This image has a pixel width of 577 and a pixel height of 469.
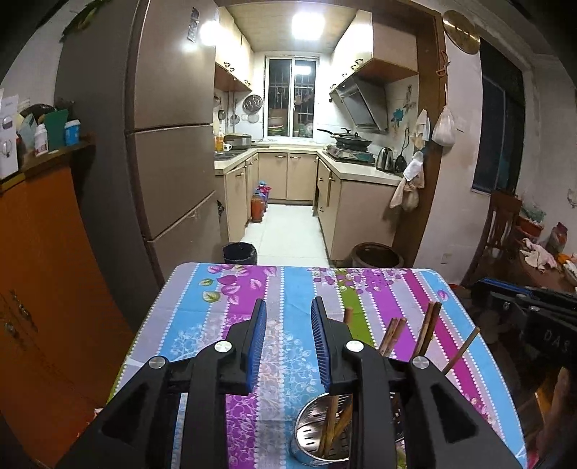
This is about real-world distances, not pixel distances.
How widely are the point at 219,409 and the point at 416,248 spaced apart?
64.49 inches

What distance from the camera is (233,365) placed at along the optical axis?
0.073 meters

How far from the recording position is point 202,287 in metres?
0.502

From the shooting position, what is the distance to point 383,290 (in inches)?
20.32

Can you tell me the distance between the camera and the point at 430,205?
1.206 meters

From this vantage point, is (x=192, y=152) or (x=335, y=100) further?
(x=335, y=100)

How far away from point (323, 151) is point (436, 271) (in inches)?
74.32

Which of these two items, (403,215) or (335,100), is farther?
(335,100)

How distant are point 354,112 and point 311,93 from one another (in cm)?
112.6

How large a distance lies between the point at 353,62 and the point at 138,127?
1727 millimetres

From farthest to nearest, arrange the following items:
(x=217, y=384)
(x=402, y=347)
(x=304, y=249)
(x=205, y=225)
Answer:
(x=304, y=249), (x=205, y=225), (x=402, y=347), (x=217, y=384)

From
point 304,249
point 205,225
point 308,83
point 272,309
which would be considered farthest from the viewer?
point 308,83

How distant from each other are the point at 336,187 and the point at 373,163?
641mm

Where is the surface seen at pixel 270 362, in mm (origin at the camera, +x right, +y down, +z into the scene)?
(-30, 201, 346)

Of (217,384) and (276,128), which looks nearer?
(217,384)

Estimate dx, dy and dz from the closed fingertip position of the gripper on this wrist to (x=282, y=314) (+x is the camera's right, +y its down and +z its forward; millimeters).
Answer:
(-11, 107, 316)

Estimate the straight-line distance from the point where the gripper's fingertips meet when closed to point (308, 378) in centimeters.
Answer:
26.7

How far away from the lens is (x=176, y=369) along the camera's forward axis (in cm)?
6.7

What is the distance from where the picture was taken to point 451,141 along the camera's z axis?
951mm

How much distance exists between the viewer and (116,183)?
535mm

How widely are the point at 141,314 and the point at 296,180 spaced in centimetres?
254.1

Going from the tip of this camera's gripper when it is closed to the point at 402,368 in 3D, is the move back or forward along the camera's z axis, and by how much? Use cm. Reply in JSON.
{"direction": "back", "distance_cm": 6.3}

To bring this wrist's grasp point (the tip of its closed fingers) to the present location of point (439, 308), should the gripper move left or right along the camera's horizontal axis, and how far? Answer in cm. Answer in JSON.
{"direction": "right", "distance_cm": 14.8}

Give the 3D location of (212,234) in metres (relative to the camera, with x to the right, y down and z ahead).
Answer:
(-0.400, -0.062, 1.135)

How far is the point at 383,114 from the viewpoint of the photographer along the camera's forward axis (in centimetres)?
169.3

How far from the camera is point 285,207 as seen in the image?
9.889ft

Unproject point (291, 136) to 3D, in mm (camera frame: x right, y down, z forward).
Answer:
(59, -1694, 3139)
